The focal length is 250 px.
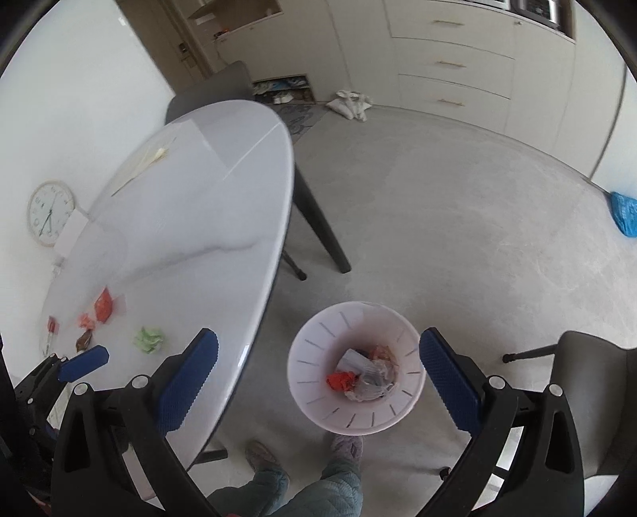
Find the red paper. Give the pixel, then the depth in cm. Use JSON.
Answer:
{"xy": [341, 381], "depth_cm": 53.4}

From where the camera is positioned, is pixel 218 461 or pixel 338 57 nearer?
pixel 218 461

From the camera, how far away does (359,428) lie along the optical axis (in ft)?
1.187

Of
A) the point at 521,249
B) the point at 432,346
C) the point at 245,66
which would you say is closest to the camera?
the point at 432,346

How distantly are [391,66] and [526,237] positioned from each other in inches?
54.07

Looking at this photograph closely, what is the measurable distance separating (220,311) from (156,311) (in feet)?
0.415

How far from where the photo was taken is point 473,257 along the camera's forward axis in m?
0.932

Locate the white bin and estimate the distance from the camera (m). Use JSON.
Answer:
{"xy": [314, 338], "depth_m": 0.495}

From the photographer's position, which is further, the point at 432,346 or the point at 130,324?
the point at 130,324

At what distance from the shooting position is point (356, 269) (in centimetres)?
106.5

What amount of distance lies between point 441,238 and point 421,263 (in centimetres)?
16.9

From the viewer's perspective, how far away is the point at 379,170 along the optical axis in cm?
130.6

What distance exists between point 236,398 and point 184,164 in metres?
0.946

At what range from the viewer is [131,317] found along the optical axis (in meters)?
0.306

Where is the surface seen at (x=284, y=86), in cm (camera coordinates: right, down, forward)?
(-31.9, -168.7, 188.9)

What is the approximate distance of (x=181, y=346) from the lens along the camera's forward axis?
25.6 centimetres

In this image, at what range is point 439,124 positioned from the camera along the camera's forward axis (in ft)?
4.531

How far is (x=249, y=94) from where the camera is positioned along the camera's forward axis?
2.295 feet

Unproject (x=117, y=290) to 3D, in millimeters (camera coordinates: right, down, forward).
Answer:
(-382, 54, 350)
